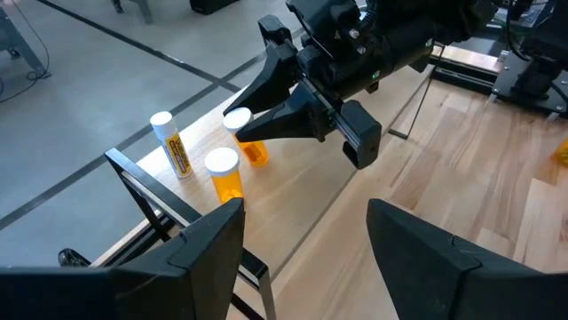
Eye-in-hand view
Which gripper side, left or right, should face the white cap at (222, 159) for a sideways push, as the camera sees it? Left.
Suppose the picture is rotated 180 degrees. Which side of the gripper would the labelled bottle at (162, 123) then be on, right or left? Right.
